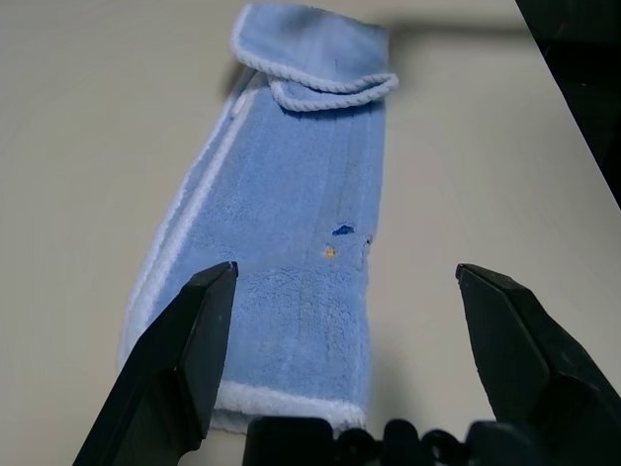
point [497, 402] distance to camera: 0.093 m.
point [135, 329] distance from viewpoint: 0.166 m.
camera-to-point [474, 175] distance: 0.243 m.
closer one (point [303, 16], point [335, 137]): Point [335, 137].
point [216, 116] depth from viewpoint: 0.273 m.
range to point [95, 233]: 0.207 m.
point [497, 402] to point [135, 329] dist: 0.141 m.
